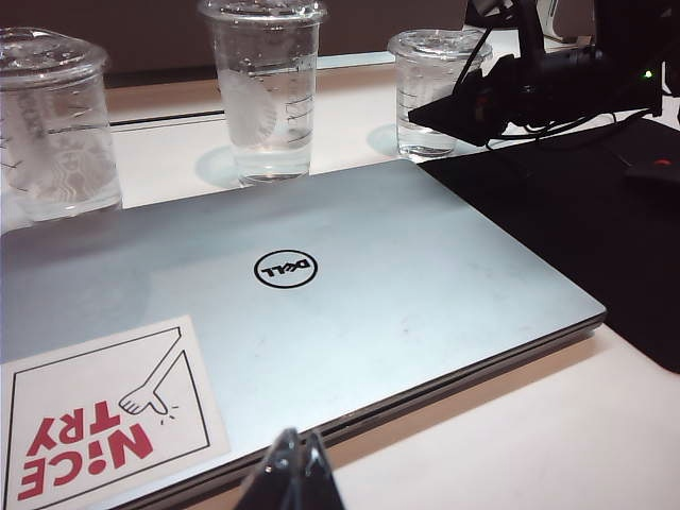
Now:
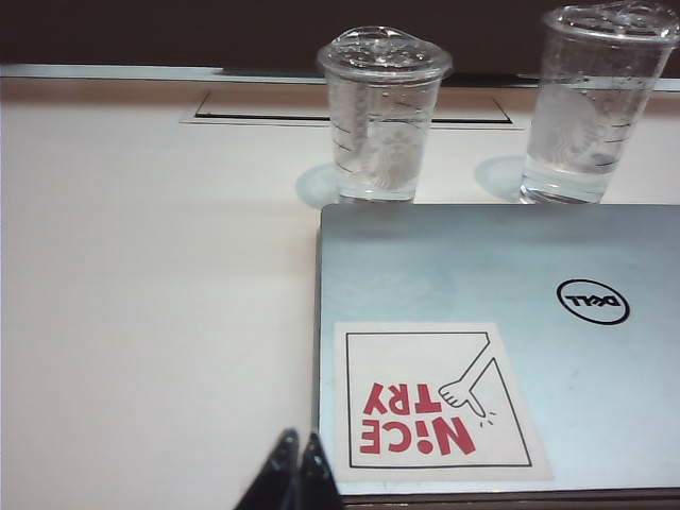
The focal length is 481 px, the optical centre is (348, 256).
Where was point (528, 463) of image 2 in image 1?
[206, 444]
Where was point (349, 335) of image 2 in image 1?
[17, 374]
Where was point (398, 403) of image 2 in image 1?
[71, 431]
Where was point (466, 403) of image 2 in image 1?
[149, 405]
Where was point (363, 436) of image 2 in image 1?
[24, 481]
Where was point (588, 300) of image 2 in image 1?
[282, 268]
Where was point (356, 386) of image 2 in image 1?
[20, 428]
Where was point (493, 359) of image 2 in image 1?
[182, 352]
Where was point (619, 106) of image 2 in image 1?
[286, 84]
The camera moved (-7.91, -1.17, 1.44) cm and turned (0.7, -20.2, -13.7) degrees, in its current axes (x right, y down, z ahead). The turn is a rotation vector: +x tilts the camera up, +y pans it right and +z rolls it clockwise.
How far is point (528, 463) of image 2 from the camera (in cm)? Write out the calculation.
Match in image 1: (206, 444)
Lens distortion: small
Corrected for the turn = (206, 444) rotated by (-0.7, 20.2, 13.7) degrees = (339, 423)
Disparity in x = 339 - 528 = -189 px
Pixels from centre = 339 - 348 = -9 px
Depth = (focal length * move right - pixels from centre * move ahead) / disparity = (481 * (-7.91) - (-9) * 1.44) / (-189) = (-3804.71 - (-12.96)) / (-189) = -3791.75 / (-189) = 20.1 cm
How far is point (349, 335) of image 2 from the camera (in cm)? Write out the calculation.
Match in image 1: (17, 374)
Lens distortion: small
Corrected for the turn = (17, 374) rotated by (-0.7, 20.2, 13.7) degrees = (208, 310)
Disparity in x = 208 - 349 = -141 px
Pixels from centre = 208 - 348 = -140 px
Depth = (focal length * move right - pixels from centre * move ahead) / disparity = (481 * (-7.91) - (-140) * 1.44) / (-141) = (-3804.71 - (-201.6)) / (-141) = -3603.11 / (-141) = 25.6 cm
